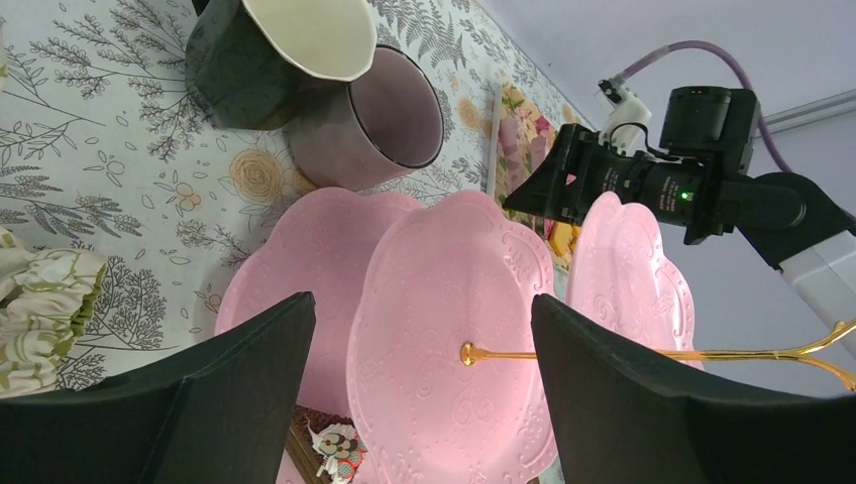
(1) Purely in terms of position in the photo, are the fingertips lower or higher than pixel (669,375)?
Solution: Higher
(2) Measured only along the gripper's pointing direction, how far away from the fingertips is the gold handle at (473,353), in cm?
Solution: Roughly 3.9cm
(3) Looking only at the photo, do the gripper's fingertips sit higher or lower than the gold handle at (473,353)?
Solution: Higher
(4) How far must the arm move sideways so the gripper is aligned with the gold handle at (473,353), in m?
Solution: 0.029m right
